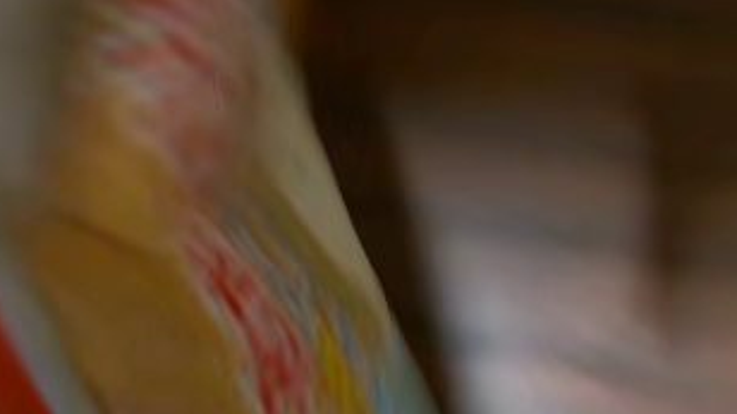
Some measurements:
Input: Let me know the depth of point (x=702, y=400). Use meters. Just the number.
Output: 0.113
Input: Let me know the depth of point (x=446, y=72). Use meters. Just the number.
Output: 0.099
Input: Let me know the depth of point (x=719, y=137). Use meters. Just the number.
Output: 0.100
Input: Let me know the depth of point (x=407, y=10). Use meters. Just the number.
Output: 0.097
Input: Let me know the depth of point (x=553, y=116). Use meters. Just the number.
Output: 0.100
